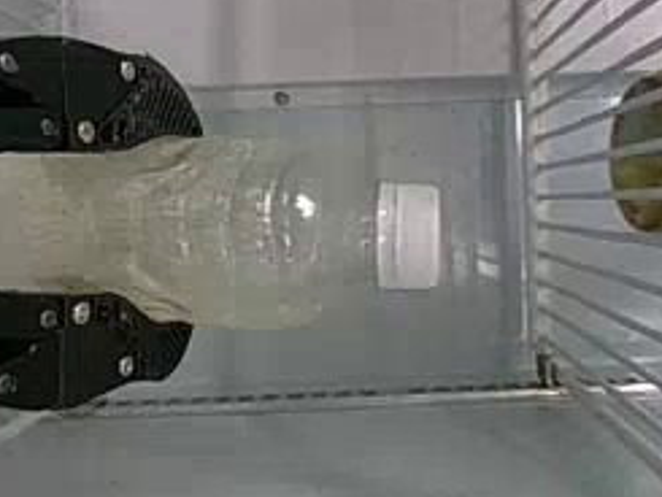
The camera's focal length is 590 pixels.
Find which of point (x=539, y=468) and point (x=509, y=317) lies farther from the camera.
[A] point (x=509, y=317)
[B] point (x=539, y=468)
[A] point (x=509, y=317)
Report the depth value at point (x=355, y=487).
[A] 245 millimeters
[B] 148 millimeters
[A] 245 millimeters
Distance of point (x=466, y=263) relative to point (x=574, y=436)?
[A] 130 millimeters
[B] 80 millimeters
[A] 130 millimeters
For my depth test, please say which of point (x=98, y=206) and point (x=466, y=263) is the farther object.
[A] point (x=466, y=263)
[B] point (x=98, y=206)
[A] point (x=466, y=263)
Point (x=574, y=436) — depth?
[A] 277 millimeters
[B] 428 millimeters
[A] 277 millimeters
Estimate the camera's range to point (x=241, y=401).
[A] 349 millimeters
[B] 247 millimeters
[C] 492 millimeters
[D] 175 millimeters
[A] 349 millimeters
If you measured straight from point (x=241, y=401) to point (x=539, y=468) with a ruler, what would you get?
[A] 67 millimeters
[B] 107 millimeters
[C] 172 millimeters
[D] 277 millimeters
[C] 172 millimeters
